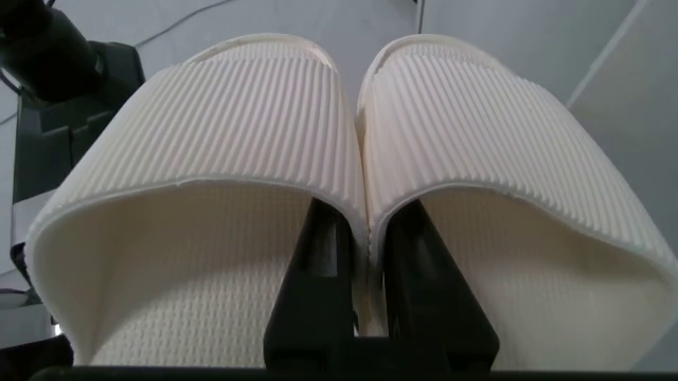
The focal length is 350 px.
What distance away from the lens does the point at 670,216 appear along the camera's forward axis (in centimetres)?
30.0

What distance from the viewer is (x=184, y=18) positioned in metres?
1.13

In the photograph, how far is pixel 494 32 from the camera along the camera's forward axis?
1.340 ft

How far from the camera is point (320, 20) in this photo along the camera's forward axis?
3.275ft

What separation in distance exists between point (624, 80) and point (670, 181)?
0.09 meters

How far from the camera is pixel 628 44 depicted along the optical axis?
27.6cm

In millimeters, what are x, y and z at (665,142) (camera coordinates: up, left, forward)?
(38, -267, 278)

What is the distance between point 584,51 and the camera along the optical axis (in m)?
0.31

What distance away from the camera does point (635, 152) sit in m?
0.30

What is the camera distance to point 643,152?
0.975 ft

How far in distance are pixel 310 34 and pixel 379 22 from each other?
0.20 meters

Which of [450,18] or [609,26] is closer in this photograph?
[609,26]

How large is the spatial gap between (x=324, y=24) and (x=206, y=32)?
1.257ft

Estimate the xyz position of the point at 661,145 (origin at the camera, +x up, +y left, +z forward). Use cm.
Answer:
(3.6, -26.7, 28.3)

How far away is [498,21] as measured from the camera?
394mm

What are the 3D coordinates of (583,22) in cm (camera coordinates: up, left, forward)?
(14.7, -21.8, 30.3)

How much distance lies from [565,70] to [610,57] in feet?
0.15

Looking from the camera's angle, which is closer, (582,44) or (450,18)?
(582,44)

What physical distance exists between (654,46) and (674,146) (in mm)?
81
